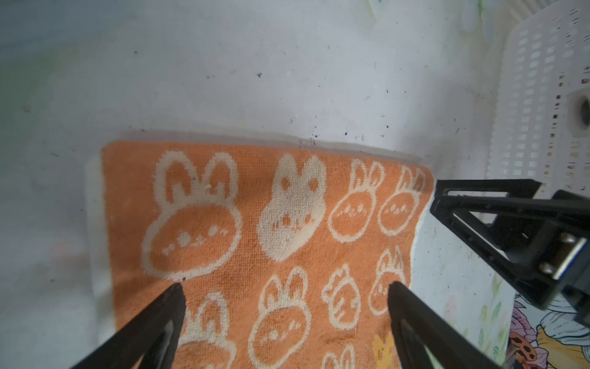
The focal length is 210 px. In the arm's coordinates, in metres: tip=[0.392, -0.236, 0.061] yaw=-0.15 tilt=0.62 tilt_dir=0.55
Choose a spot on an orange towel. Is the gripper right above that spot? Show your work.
Orange towel: at (281, 232)
Where the gripper would land: (254, 260)
Error right in the image ≈ 0.018 m
Error up in the image ≈ 0.014 m
Image right, in the arm's axes = (cos(yaw), sin(yaw)) = (cos(-0.15), sin(-0.15)) = (0.989, -0.149)
Image up, in the arm's axes = (-sin(yaw), cos(yaw)) = (0.149, 0.989)
Move = error right × image right + error up × image up = 0.018 × (0.989, -0.149) + 0.014 × (0.149, 0.989) = (0.020, 0.011) m
Goal = tip + move = (0.392, -0.236) + (0.020, 0.011) = (0.412, -0.225) m
Distance to move = √(0.020² + 0.011²) = 0.023 m
Lined up (within 0.02 m)? 0.023 ≥ 0.02, so no
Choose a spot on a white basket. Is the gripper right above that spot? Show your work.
White basket: at (529, 91)
Where the gripper would land: (254, 260)
Error right in the image ≈ 0.356 m
Error up in the image ≈ 0.137 m
Image right, in the arm's axes = (cos(yaw), sin(yaw)) = (cos(-0.15), sin(-0.15)) = (0.989, -0.149)
Image up, in the arm's axes = (-sin(yaw), cos(yaw)) = (0.149, 0.989)
Move = error right × image right + error up × image up = 0.356 × (0.989, -0.149) + 0.137 × (0.149, 0.989) = (0.372, 0.082) m
Goal = tip + move = (0.392, -0.236) + (0.372, 0.082) = (0.764, -0.154) m
Distance to move = √(0.372² + 0.082²) = 0.381 m
Lined up (within 0.02 m)? 0.381 ≥ 0.02, so no
